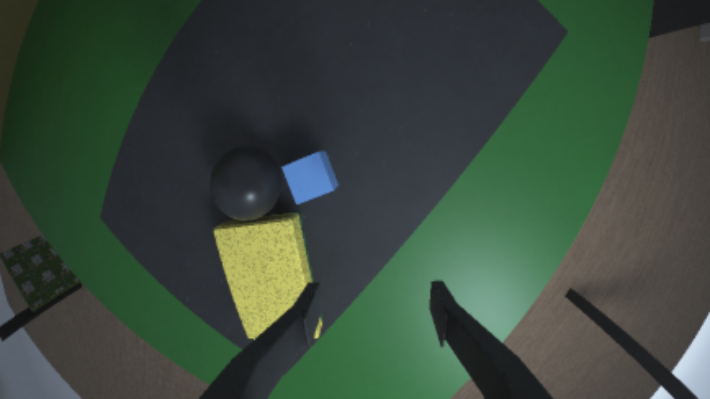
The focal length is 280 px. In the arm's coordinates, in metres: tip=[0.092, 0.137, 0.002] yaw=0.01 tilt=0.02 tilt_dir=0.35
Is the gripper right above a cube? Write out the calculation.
Cube: pixel (310, 177)
Spot straight below the gripper: (373, 237)
Gap right in the image: about -0.045 m
Gap up in the image: about 0.055 m
Image right, in the arm's axes = (cos(yaw), sin(yaw)) = (cos(0.01), sin(0.01)) = (1.000, 0.010)
Image up, in the arm's axes = (-sin(yaw), cos(yaw)) = (-0.010, 1.000)
Move = gap right * image right + gap up * image up = -0.045 * (1.000, 0.010) + 0.055 * (-0.010, 1.000) = (-0.046, 0.055) m
New position = tip + move = (0.092, 0.137) + (-0.046, 0.055) = (0.046, 0.192) m
Length of the move = sqrt((-0.046)^2 + 0.055^2) = 0.072 m
Lined up (within 0.02 m)? 0.072 >= 0.02, so no
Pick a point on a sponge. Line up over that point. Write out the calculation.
Sponge: pixel (263, 266)
Spot straight below the gripper: (373, 237)
Gap right in the image: about -0.090 m
Gap up in the image: about -0.015 m
Image right, in the arm's axes = (cos(yaw), sin(yaw)) = (cos(0.01), sin(0.01)) = (1.000, 0.010)
Image up, in the arm's axes = (-sin(yaw), cos(yaw)) = (-0.010, 1.000)
Move = gap right * image right + gap up * image up = -0.090 * (1.000, 0.010) + (-0.015) * (-0.010, 1.000) = (-0.090, -0.016) m
New position = tip + move = (0.092, 0.137) + (-0.090, -0.016) = (0.002, 0.121) m
Length of the move = sqrt((-0.090)^2 + (-0.016)^2) = 0.091 m
Lined up to begin with (within 0.02 m)? 0.091 >= 0.02, so no
